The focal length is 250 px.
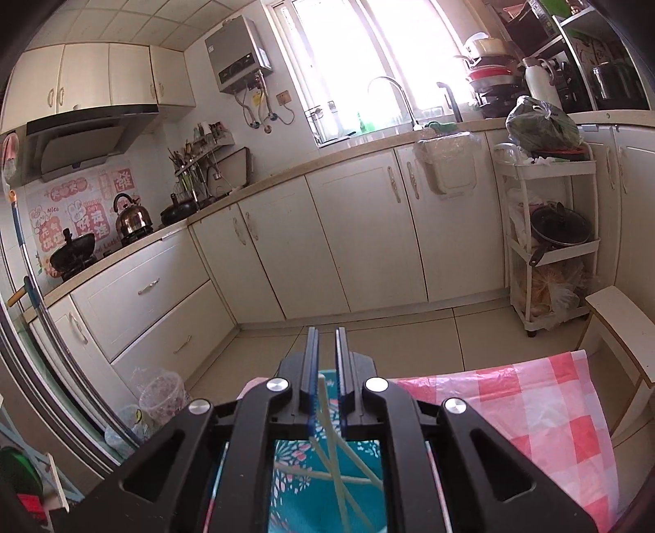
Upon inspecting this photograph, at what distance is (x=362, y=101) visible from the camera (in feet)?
4.064

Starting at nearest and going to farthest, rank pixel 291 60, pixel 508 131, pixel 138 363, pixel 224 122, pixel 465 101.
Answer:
pixel 508 131 < pixel 138 363 < pixel 465 101 < pixel 291 60 < pixel 224 122

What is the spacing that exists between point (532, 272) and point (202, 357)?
5.038 feet

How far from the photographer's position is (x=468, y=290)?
3.190ft

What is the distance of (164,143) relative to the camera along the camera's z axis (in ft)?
4.822

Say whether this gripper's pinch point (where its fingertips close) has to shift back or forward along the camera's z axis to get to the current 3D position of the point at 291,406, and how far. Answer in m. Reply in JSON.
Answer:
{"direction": "back", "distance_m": 0.057}

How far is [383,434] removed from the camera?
2.55 inches

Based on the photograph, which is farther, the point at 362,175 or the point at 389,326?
the point at 389,326

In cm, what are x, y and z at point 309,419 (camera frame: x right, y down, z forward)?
(-0.5, 4.4, 6.7)

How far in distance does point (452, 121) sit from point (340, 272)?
41.57 inches

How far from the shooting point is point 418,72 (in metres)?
1.057

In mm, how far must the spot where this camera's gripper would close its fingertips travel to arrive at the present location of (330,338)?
1107

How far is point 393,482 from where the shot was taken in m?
0.042

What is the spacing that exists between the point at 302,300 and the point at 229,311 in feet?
1.688

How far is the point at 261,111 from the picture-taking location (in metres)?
1.346

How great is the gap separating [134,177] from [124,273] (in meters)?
0.991

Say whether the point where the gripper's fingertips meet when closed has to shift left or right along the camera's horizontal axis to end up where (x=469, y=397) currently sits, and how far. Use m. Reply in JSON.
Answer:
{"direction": "right", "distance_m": 0.171}

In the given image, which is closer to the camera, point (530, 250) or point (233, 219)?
point (530, 250)

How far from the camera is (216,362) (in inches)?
49.69

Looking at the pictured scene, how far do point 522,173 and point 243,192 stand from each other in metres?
1.098

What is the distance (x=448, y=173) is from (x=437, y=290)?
516 millimetres

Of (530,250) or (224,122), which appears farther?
(224,122)

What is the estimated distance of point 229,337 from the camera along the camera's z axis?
1413 mm

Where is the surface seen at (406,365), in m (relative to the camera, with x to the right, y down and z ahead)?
(0.297, 0.345, 0.876)

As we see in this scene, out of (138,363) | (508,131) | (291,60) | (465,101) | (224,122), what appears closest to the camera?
(508,131)

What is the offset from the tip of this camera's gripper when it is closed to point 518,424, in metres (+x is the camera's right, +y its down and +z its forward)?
(0.208, 0.128, 0.049)

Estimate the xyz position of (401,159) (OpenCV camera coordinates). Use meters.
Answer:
(0.270, -0.421, 0.828)
